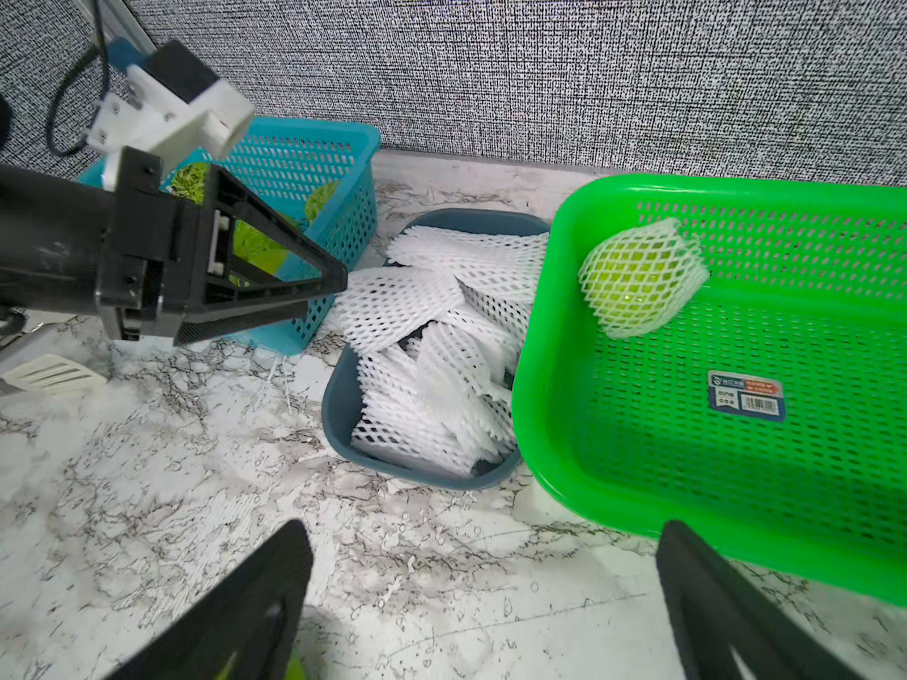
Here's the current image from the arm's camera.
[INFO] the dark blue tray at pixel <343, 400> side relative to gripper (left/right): left
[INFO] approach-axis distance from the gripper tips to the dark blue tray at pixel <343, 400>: 7 in
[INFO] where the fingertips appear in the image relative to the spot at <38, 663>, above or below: above
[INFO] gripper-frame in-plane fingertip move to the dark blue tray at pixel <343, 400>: 5 in to the left; 4 in down
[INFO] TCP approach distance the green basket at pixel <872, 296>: 10 in
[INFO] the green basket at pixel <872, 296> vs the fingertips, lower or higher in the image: higher
